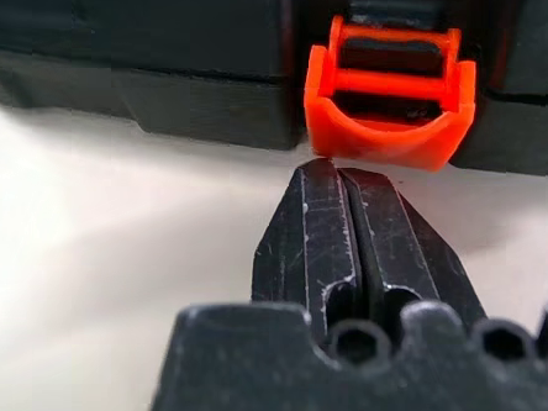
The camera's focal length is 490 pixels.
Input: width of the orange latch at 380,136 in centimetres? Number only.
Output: 2.8
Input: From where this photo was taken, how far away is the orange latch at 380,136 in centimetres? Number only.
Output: 8.0
